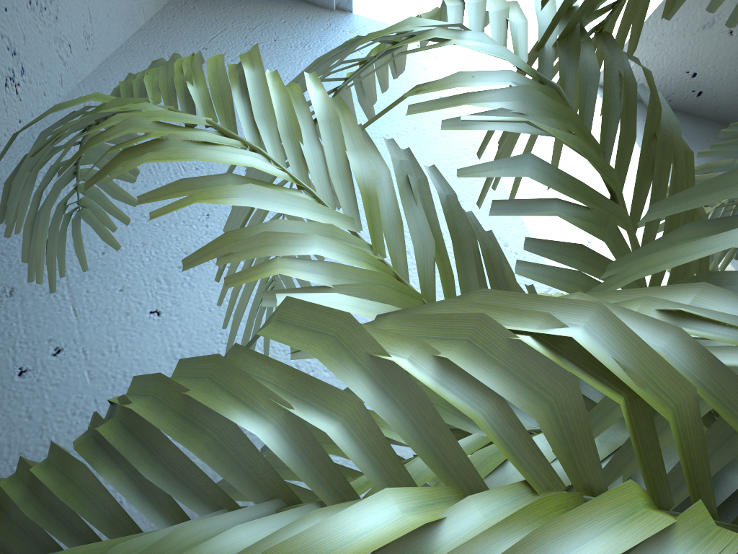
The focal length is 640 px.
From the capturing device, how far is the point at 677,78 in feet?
5.12

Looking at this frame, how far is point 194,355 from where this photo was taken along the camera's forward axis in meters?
0.92

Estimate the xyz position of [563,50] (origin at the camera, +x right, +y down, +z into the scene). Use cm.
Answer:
(11, -13, 37)

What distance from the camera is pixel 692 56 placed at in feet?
4.78

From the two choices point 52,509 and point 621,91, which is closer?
point 52,509

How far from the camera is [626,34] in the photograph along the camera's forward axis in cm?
43

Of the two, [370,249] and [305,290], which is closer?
[305,290]

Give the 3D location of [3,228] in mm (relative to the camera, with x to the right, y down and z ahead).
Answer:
(-576, -77, 1008)

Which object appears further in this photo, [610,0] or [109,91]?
[610,0]

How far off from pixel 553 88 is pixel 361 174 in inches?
4.7

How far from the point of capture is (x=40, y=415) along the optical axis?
0.82m

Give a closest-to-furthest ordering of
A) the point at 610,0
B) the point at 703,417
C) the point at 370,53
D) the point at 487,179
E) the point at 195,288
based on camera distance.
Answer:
the point at 703,417 < the point at 487,179 < the point at 370,53 < the point at 195,288 < the point at 610,0

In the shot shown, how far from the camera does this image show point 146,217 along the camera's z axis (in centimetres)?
108

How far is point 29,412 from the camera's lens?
0.82 m

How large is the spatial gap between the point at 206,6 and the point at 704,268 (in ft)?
4.93

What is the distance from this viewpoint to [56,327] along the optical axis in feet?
2.98

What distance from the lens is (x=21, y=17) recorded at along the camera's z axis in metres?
1.06

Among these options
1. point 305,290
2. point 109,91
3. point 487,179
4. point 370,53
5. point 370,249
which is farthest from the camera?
point 109,91

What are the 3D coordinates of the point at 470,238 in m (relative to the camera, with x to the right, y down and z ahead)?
(0.06, -0.02, 0.36)

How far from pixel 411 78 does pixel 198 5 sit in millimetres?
564

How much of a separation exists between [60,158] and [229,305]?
0.38 m

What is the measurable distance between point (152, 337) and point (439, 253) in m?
0.68

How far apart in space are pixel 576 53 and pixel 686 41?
49.6 inches
